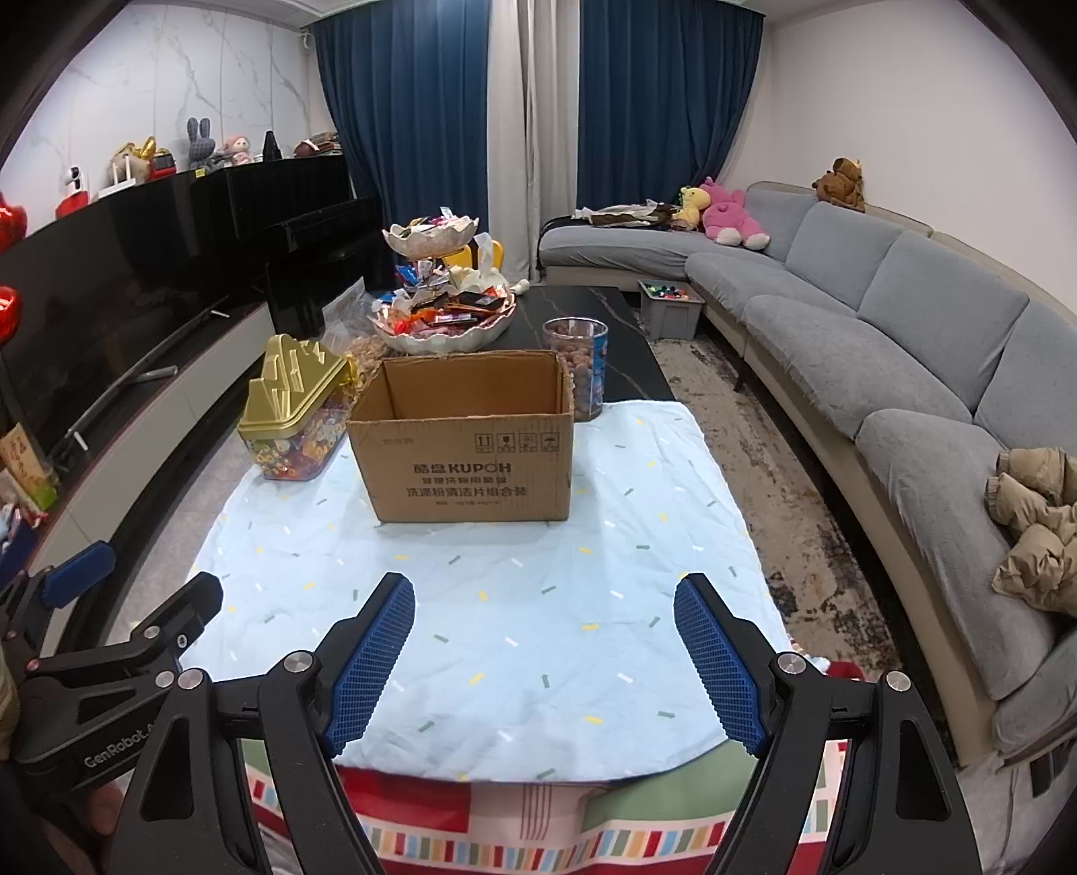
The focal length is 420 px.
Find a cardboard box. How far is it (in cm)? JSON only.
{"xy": [454, 439], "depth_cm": 40.3}
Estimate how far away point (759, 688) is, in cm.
7.0
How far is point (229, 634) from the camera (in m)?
0.344
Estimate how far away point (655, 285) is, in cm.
190.5
